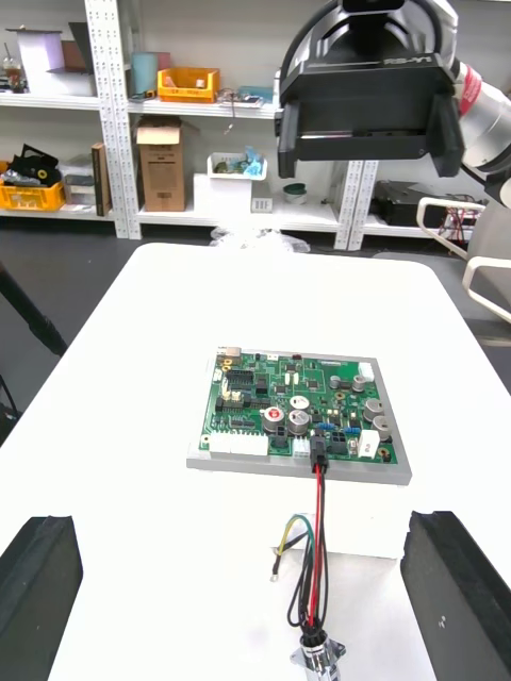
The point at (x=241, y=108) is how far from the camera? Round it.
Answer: 2.22m.
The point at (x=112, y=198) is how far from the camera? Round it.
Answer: 2.49m.
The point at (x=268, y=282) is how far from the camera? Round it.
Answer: 0.93m.
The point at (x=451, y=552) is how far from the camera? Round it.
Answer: 0.09m.
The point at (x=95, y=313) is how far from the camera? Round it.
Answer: 0.79m.
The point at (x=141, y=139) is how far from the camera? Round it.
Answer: 2.29m.
